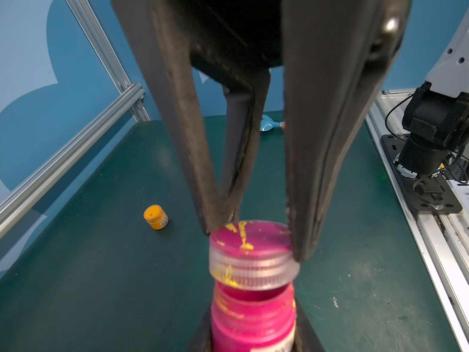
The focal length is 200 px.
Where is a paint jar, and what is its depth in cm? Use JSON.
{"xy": [155, 215], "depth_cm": 35.3}
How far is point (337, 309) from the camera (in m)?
0.259
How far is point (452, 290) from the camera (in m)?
0.256
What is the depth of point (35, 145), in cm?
41.7
